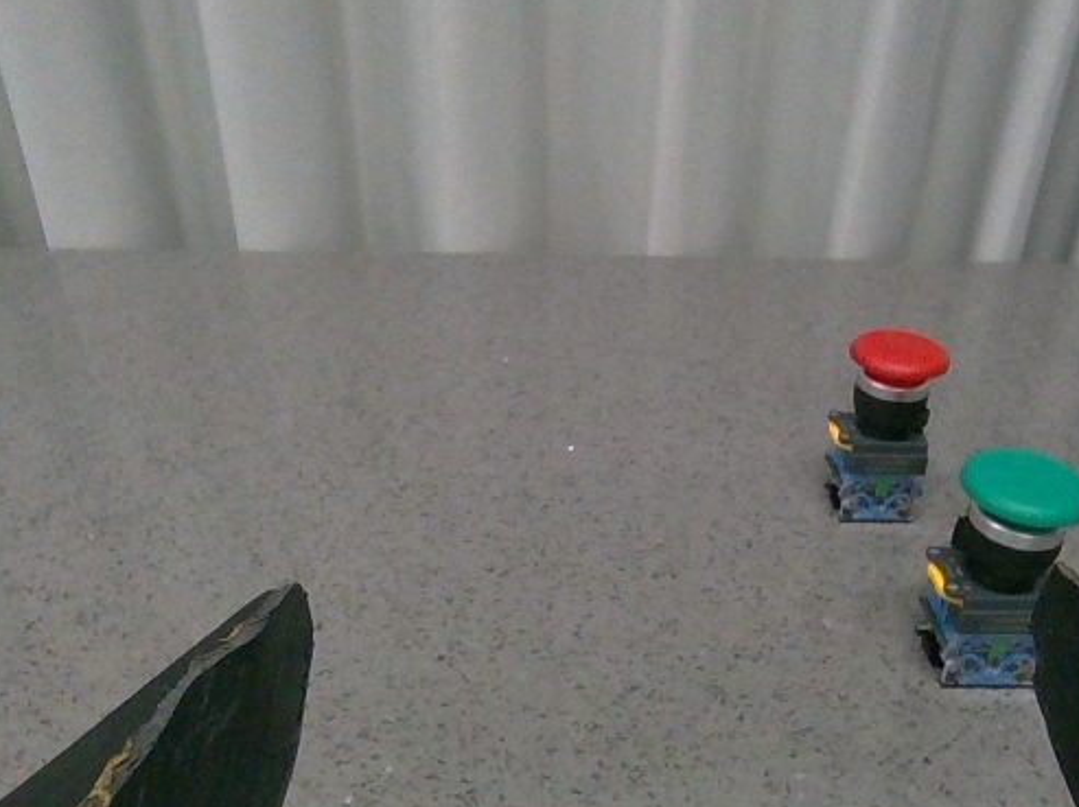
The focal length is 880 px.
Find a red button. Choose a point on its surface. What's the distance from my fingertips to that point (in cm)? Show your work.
Where the fingertips would meet: pixel (653, 605), depth ≈ 10.2 cm
Red button: pixel (896, 359), depth ≈ 34.4 cm
Ahead = object depth - fingertip depth = 34.4 - 10.2 = 24.2 cm
Right of the fingertips ≈ 11.7 cm
Down from the fingertips ≈ -4.6 cm
Total distance = √(ahead² + right² + down²) = √(24.2² + 11.7² + (-4.6)²) = 27.3 cm
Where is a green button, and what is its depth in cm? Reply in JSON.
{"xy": [1027, 490], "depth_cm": 26.8}
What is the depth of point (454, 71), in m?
0.622
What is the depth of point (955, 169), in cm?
67.4
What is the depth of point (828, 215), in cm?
67.8
